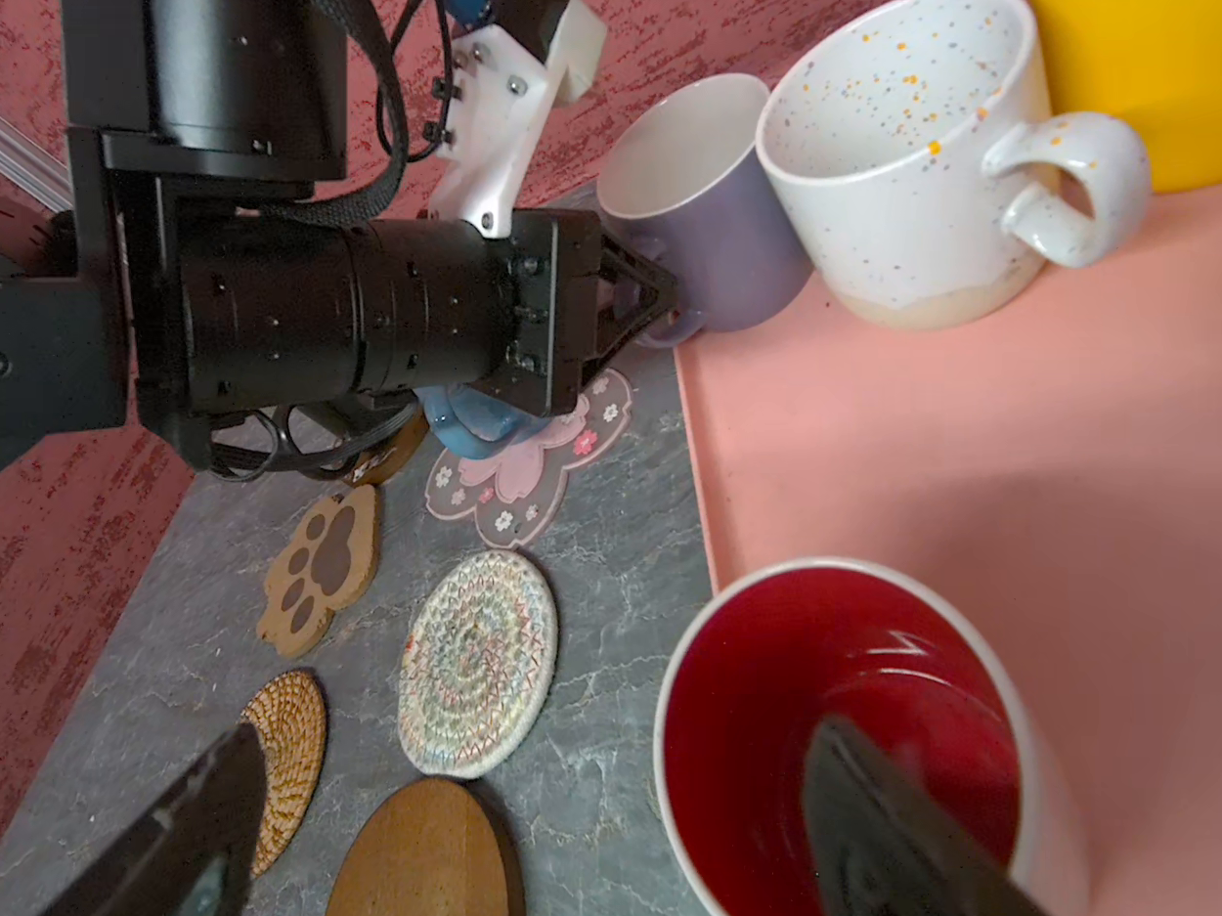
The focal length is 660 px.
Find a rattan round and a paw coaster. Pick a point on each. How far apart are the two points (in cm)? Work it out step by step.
Rattan round: at (289, 763), depth ≈ 38.2 cm
Paw coaster: at (321, 569), depth ≈ 46.8 cm
Gap in the image plane ≈ 8.3 cm
Depth gap = 46.8 - 38.2 = 8.6 cm
Distance = √(gap in the image plane² + depth gap²) = √(8.3² + 8.6²) = 12.0 cm
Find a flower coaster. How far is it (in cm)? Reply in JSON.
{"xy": [534, 447], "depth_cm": 40.0}
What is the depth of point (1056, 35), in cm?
22.2
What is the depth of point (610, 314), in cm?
29.7
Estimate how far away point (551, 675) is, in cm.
30.4
